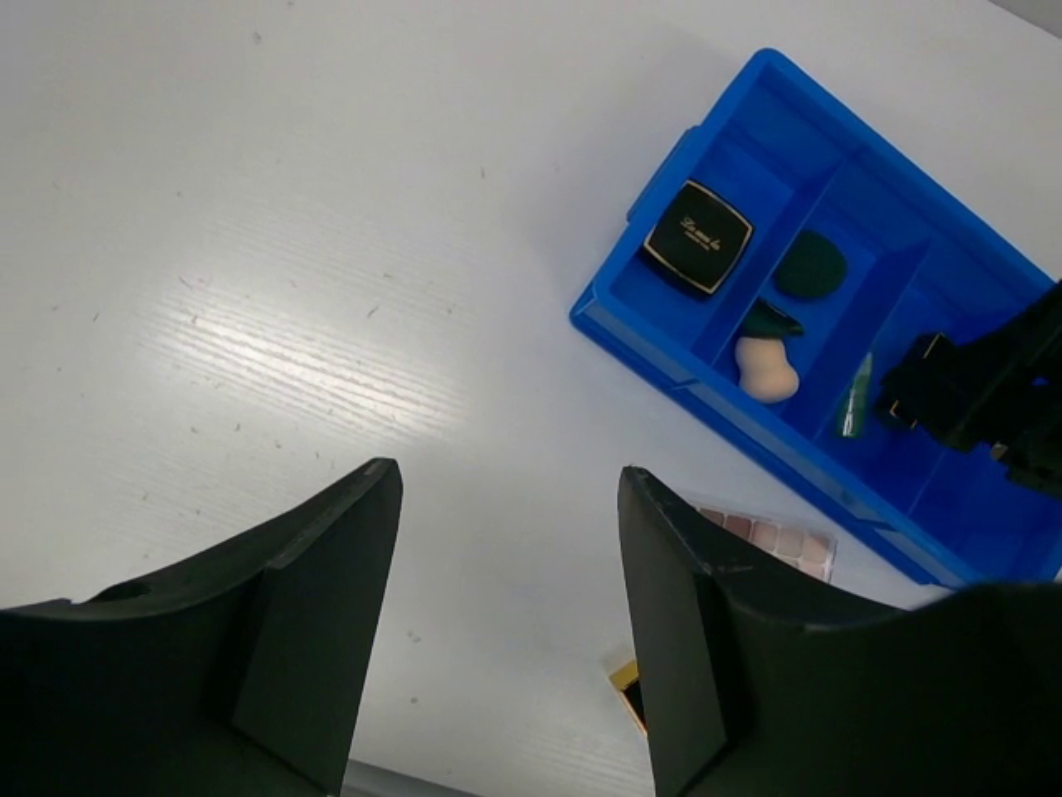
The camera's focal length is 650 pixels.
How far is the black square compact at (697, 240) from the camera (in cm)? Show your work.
Actual size: about 6.4 cm
Edges: (673, 276), (724, 202)
Apparent size = sqrt((724 - 673)^2 + (276 - 202)^2) = 90 px
Distance = focal length * actual size / apparent size = 650 * 6.4 / 90 = 46.2 cm
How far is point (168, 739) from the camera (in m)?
0.063
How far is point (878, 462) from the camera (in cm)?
47.2
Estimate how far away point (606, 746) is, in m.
0.434
